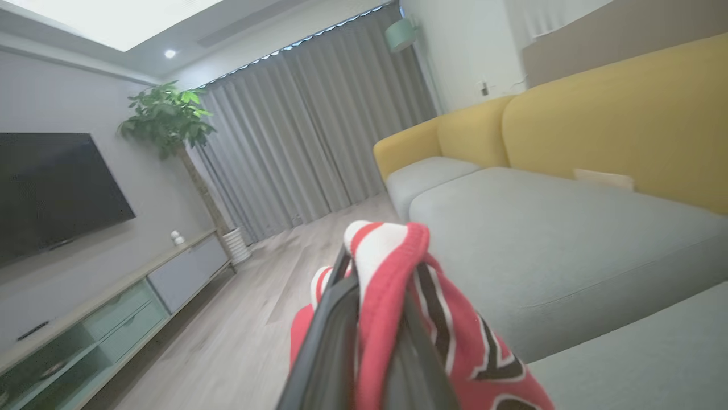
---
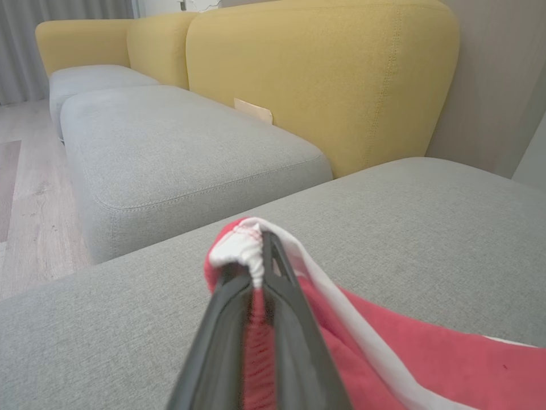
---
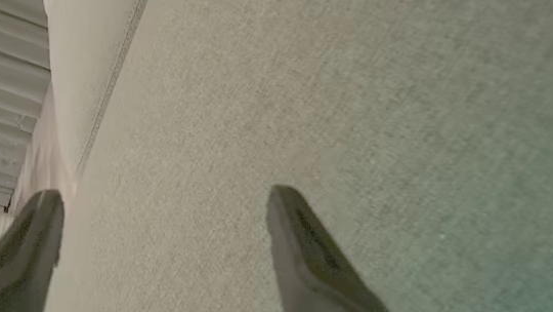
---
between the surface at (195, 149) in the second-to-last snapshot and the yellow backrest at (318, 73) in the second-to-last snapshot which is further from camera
The yellow backrest at (318, 73) in the second-to-last snapshot
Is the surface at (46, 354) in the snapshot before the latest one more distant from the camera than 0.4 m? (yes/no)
No
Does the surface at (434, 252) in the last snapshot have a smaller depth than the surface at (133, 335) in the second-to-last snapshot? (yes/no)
Yes
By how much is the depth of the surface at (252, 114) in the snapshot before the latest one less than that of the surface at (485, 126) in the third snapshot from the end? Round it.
0.6 m
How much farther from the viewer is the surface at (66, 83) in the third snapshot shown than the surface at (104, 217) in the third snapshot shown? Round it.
0.4 m
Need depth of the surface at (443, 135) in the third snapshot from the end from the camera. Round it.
2.5 m
